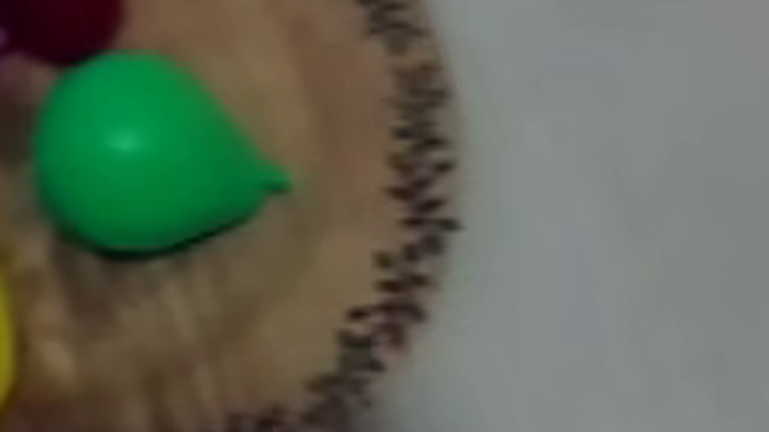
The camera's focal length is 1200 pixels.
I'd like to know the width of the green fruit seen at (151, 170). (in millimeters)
Around 62 millimeters, I'd say.
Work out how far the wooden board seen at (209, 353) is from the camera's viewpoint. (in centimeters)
Depth: 38.8 centimeters.
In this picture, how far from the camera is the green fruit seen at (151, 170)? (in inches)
I'd say 13.7 inches.
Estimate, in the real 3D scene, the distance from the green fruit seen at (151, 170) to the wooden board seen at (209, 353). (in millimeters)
Somewhere around 69 millimeters.
